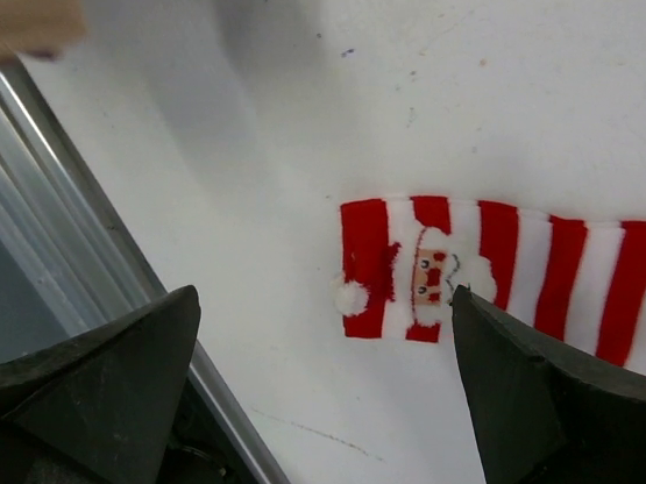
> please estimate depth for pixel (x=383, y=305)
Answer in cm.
25.8
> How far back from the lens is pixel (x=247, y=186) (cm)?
26.6
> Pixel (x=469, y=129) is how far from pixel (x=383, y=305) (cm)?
10.5
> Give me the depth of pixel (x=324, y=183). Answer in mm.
251
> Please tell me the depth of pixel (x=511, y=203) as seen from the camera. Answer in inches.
8.9
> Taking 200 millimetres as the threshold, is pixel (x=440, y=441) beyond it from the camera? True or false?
true
